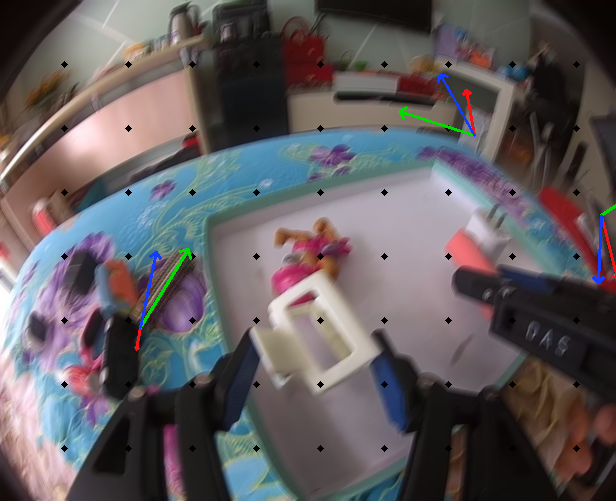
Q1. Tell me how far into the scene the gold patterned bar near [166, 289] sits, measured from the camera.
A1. 17.4 centimeters

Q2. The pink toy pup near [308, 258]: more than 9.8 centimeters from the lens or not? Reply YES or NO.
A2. YES

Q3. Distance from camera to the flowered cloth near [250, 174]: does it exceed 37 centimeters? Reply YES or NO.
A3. NO

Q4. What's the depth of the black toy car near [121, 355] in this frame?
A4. 12.7 centimeters

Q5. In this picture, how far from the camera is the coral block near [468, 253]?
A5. 13.7 centimeters

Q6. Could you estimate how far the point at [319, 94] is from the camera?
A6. 98.9 centimeters

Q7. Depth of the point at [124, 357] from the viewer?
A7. 12.8 centimeters

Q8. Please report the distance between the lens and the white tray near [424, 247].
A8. 20.0 centimeters

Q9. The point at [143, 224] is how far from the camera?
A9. 23.5 centimeters

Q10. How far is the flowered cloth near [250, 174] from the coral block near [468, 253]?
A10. 26.2 centimeters

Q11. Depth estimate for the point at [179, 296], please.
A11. 18.3 centimeters

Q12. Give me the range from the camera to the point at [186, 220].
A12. 23.6 centimeters

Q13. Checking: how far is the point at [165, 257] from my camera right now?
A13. 20.8 centimeters

